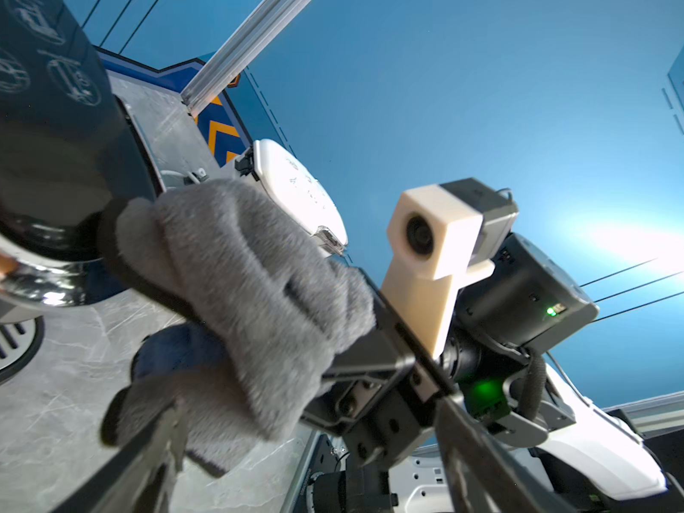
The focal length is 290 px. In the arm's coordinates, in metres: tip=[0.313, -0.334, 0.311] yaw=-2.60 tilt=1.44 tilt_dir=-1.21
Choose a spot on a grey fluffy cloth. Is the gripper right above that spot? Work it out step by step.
Grey fluffy cloth: at (207, 250)
Where the gripper would land: (278, 427)
Error right in the picture ≈ -0.050 m
Error up in the picture ≈ 0.038 m
Picture right, in the arm's axes = (cos(yaw), sin(yaw)) = (cos(-2.60), sin(-2.60)) = (-0.857, -0.516)
Picture up, in the arm's axes = (-sin(yaw), cos(yaw)) = (0.516, -0.857)
Move = error right * picture right + error up * picture up = -0.050 * (-0.857, -0.516) + 0.038 * (0.516, -0.857) = (0.062, -0.007) m
Target = tip + move = (0.313, -0.334) + (0.062, -0.007) = (0.375, -0.341) m
Distance to move = sqrt(0.062^2 + (-0.007)^2) = 0.062 m
Lined up (within 0.02 m)? 0.062 >= 0.02, so no
